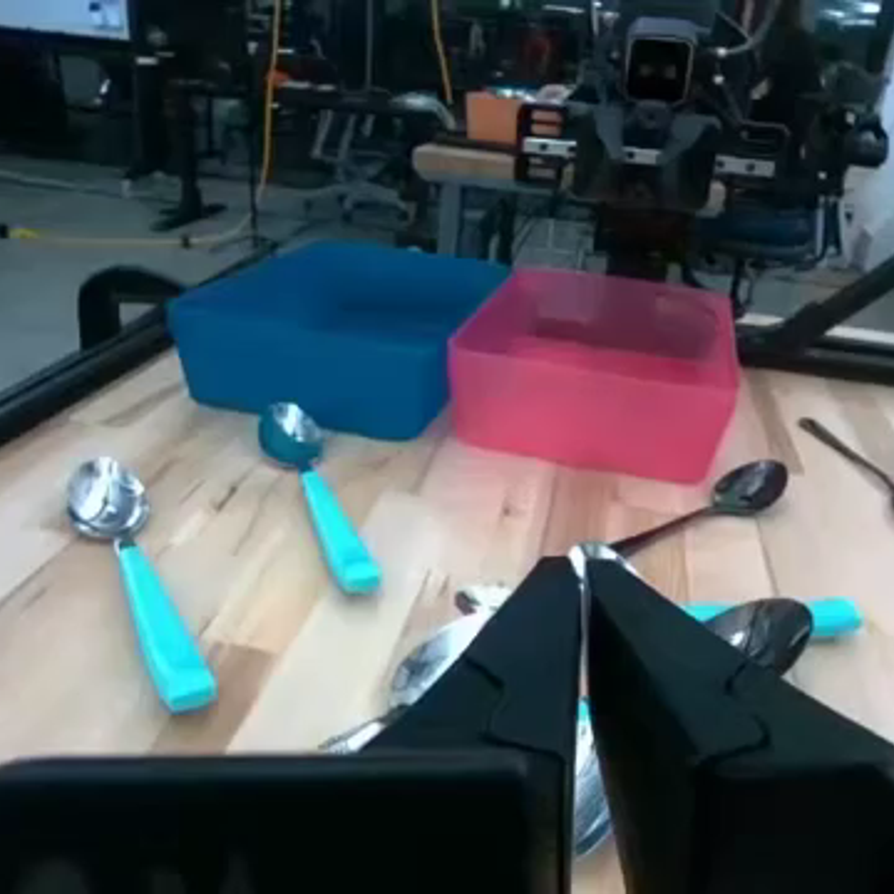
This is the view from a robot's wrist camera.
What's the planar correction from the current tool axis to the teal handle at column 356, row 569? 8.0 centimeters to the left, 12.3 centimeters down.
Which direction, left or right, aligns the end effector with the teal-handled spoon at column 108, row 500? Left.
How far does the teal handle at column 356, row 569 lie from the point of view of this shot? 37.5 centimeters.
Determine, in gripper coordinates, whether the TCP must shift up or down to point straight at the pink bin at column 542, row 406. Down.
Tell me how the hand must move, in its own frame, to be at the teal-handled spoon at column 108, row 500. 21.2 centimeters to the left, 10.5 centimeters down, 27.5 centimeters forward.
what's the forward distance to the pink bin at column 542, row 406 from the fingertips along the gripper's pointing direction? 37.1 centimeters.
